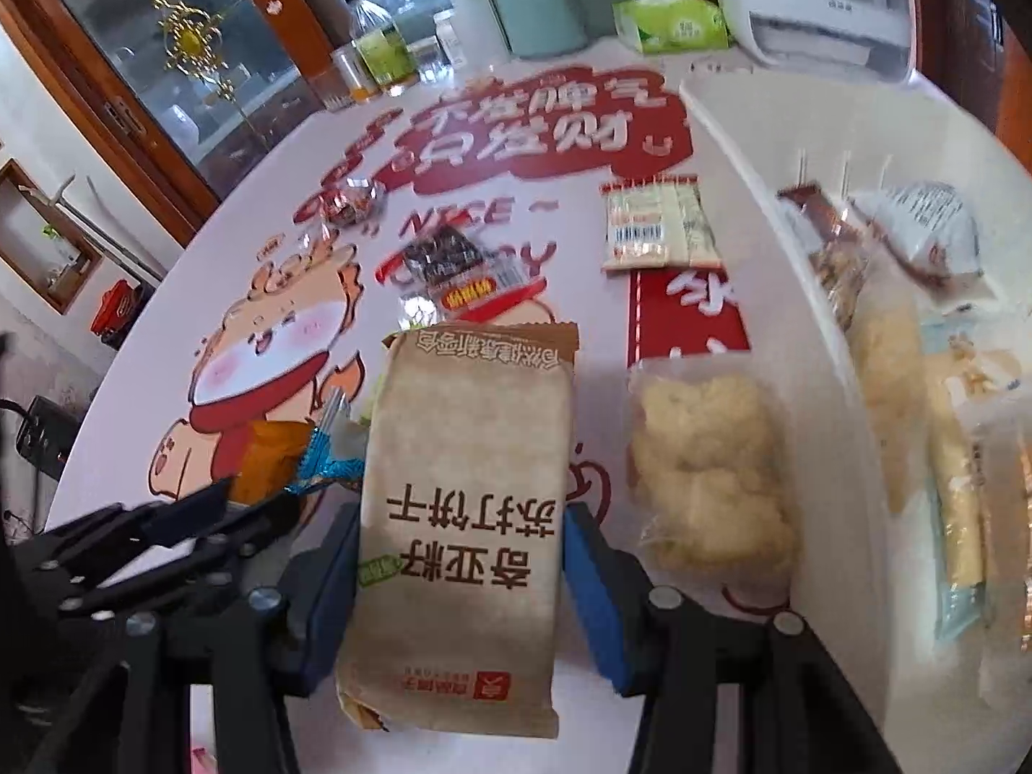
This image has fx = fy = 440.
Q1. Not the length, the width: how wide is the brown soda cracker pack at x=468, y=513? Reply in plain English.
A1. Maybe 5.3 centimeters.

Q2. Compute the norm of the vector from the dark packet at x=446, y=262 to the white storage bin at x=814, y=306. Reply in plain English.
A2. Just about 20.8 centimeters.

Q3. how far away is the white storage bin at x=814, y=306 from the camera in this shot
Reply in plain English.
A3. Estimated at 8.9 centimeters.

